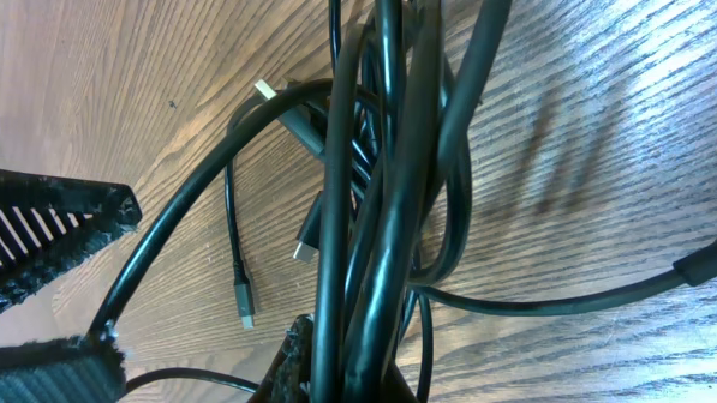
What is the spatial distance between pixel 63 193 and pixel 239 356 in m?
0.20

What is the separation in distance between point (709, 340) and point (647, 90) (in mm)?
71

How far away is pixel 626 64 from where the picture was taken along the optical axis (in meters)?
0.11

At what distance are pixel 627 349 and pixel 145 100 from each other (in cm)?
33.4

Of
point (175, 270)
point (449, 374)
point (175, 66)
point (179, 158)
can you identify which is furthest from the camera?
point (175, 270)

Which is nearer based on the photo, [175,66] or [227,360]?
[175,66]

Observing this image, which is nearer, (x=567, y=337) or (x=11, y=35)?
(x=567, y=337)

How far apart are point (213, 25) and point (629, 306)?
0.790 feet

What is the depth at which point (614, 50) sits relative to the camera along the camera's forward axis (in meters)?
0.11

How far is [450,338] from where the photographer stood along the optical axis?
0.17 m

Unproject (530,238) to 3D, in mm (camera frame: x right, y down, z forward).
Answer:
(59, 13, 136)

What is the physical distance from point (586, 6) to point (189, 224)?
278 millimetres

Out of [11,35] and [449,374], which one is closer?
[449,374]

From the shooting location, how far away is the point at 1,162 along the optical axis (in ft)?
2.54

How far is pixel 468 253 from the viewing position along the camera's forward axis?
0.496 feet

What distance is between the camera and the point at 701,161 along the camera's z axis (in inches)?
4.08

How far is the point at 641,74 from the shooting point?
0.11m

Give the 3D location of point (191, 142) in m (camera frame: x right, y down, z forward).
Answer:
(-0.117, -0.042, 0.269)

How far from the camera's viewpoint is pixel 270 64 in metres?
0.20

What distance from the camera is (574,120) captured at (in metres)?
0.12

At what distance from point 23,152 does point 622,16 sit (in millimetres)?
845

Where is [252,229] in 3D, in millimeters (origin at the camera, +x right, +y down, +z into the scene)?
(-66, 17, 241)

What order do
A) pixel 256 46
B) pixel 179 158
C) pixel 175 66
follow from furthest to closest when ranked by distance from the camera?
1. pixel 179 158
2. pixel 175 66
3. pixel 256 46
